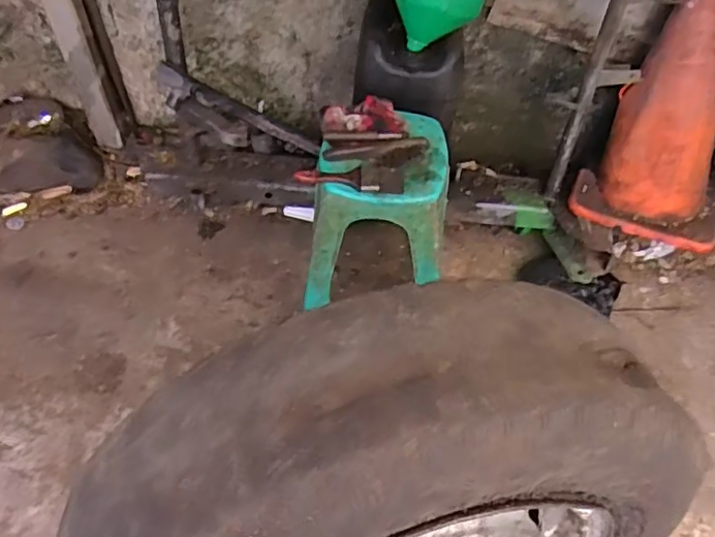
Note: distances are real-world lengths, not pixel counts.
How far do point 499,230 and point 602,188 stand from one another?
28.9 centimetres

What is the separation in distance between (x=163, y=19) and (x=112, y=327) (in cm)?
69.6

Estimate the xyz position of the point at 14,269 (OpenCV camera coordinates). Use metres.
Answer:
(-0.812, 0.001, 1.519)

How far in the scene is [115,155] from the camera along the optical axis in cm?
167.9

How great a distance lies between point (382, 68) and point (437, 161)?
23.8cm

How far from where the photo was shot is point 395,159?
1225 mm

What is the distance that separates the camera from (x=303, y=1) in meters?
1.432

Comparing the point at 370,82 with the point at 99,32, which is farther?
the point at 99,32

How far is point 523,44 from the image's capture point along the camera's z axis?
4.893 feet

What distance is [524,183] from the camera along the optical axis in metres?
1.639

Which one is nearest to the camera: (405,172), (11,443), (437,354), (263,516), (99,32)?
(263,516)

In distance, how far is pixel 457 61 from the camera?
1.255 m

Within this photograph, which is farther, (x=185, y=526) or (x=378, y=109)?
(x=378, y=109)

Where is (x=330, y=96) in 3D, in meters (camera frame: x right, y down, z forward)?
(-0.069, -0.436, 1.623)

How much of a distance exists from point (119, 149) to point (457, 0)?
3.175 ft

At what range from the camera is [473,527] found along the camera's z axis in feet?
1.450

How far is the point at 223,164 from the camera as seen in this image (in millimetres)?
1590

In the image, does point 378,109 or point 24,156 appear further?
point 24,156

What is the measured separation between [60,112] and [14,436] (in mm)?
822

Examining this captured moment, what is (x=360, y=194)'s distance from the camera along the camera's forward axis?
3.840 feet

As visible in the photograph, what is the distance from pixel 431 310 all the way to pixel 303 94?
133.1 centimetres

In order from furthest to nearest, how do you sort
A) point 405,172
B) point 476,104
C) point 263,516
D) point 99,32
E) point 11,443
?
point 476,104, point 99,32, point 11,443, point 405,172, point 263,516

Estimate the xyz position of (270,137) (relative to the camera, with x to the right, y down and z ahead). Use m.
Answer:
(-0.220, -0.329, 1.612)
